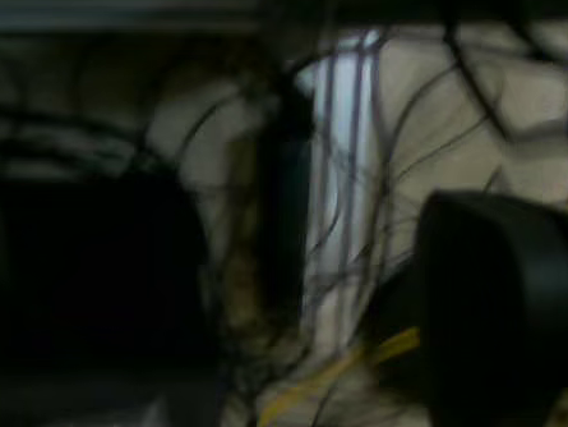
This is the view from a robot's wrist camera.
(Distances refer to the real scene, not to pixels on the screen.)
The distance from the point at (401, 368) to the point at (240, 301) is 0.266 metres.
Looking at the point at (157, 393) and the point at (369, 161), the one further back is the point at (369, 161).
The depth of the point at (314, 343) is 0.869 metres.
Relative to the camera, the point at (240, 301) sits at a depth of 0.859 metres.
